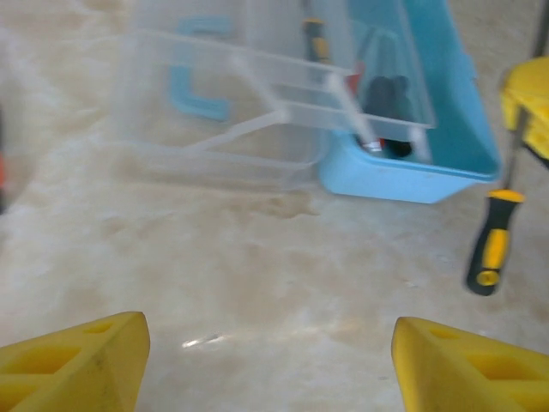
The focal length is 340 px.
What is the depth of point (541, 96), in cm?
17.4
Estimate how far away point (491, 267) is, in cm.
18.4
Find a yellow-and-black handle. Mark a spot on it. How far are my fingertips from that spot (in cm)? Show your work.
Where the fingertips would meet: at (271, 332), depth ≈ 9.4 cm
Yellow-and-black handle: at (489, 257), depth ≈ 18.5 cm
Forward = object depth - fingertip depth = 18.5 - 9.4 = 9.1 cm
Right of the fingertips ≈ 12.1 cm
Down from the fingertips ≈ -0.7 cm
Distance = sqrt(forward^2 + right^2 + down^2) = sqrt(9.1^2 + 12.1^2 + (-0.7)^2) = 15.2 cm
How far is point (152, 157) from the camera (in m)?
0.280
